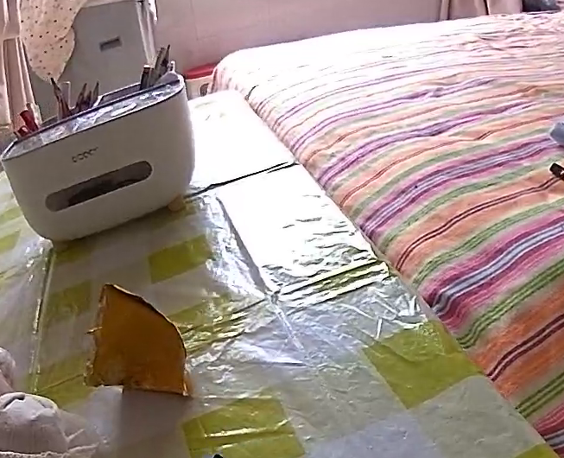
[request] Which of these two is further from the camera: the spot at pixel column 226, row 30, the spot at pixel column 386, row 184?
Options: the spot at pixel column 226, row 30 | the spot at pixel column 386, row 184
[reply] the spot at pixel column 226, row 30
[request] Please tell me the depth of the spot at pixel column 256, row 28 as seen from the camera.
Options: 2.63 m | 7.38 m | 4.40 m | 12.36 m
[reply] 2.63 m
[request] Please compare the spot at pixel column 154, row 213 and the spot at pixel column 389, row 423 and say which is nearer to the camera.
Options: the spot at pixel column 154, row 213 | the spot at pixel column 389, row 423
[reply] the spot at pixel column 389, row 423
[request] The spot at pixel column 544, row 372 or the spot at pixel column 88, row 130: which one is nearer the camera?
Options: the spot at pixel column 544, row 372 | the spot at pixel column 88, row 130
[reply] the spot at pixel column 544, row 372
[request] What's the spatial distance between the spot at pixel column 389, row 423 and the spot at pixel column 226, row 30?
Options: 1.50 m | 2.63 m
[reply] 2.63 m
